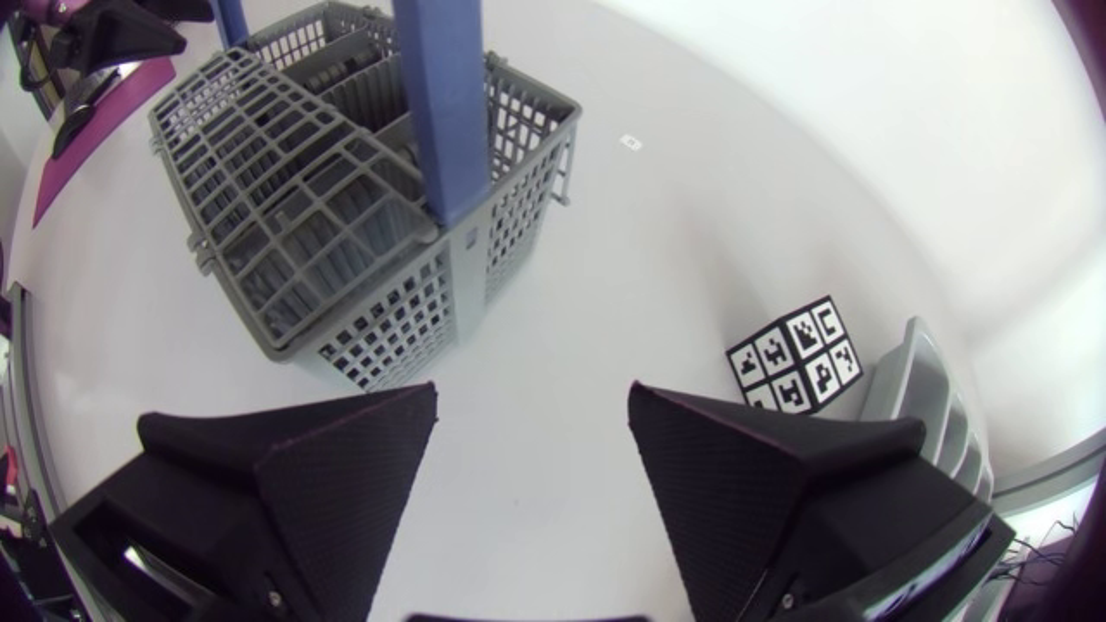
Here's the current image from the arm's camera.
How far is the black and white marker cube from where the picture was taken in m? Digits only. 0.18
